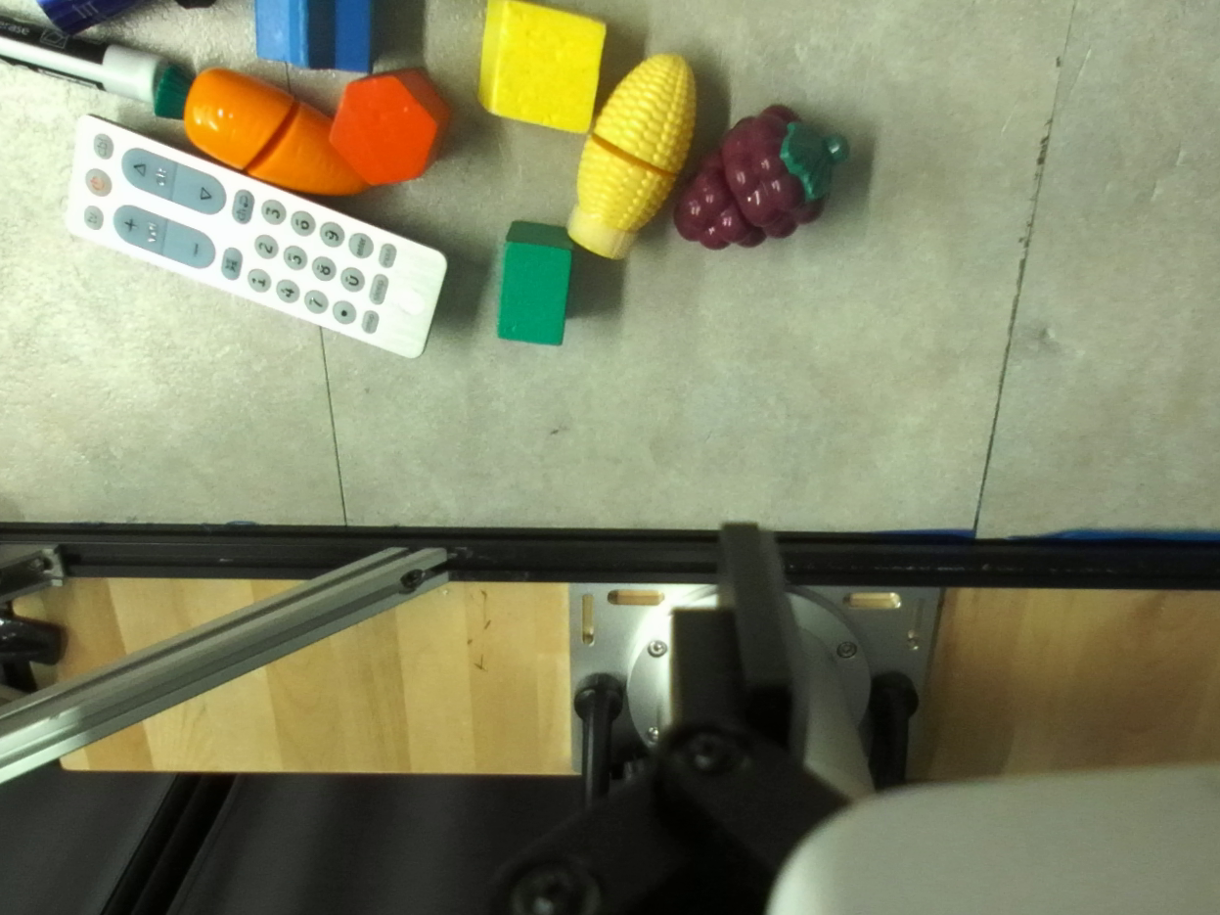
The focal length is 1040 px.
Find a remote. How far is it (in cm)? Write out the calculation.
Pixel: (176, 210)
Edge pixels: (73, 171), (434, 307)
Apparent size = √((434 - 73)² + (307 - 171)²) = 386 px
Physical size ≈ 14.9 cm
Distance from the camera = focal length · physical size / apparent size = 1040 · 14.9 / 386 = 40.1 cm
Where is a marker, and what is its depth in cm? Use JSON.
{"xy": [112, 68], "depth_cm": 39.6}
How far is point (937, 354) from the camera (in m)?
0.469
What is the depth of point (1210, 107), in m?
0.419
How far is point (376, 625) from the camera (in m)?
0.539
